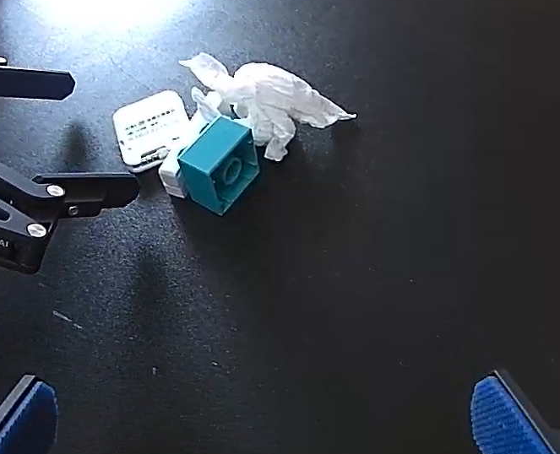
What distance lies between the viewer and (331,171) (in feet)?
0.827

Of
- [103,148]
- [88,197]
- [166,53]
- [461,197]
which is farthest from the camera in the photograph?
[166,53]

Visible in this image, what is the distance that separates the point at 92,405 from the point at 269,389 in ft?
0.245

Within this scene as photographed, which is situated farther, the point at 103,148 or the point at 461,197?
the point at 103,148

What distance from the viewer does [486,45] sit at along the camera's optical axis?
11.73 inches

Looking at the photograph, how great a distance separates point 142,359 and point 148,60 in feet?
0.647

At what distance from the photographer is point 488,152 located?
0.251 meters

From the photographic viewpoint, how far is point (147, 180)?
10.21 inches

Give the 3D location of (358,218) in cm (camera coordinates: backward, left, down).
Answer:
(-23.6, -3.6, -0.4)

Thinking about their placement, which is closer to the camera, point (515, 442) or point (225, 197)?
point (515, 442)

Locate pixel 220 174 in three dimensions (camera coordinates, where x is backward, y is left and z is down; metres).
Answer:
(-0.230, 0.026, -0.024)

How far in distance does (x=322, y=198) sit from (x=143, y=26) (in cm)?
19.7

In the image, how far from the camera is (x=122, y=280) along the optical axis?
9.01 inches

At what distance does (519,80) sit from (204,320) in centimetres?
22.5

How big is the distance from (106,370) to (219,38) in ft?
0.719

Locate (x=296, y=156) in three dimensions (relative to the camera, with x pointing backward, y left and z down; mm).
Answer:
(-259, -9, -35)

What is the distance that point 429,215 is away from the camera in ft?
0.766

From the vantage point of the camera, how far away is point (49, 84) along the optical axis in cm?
27.6

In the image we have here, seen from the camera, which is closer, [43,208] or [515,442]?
[515,442]

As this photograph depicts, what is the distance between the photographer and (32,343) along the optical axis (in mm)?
215

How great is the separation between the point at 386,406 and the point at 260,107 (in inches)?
5.77

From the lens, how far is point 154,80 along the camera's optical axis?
11.93 inches

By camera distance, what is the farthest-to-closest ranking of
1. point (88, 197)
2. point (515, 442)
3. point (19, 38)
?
1. point (19, 38)
2. point (88, 197)
3. point (515, 442)
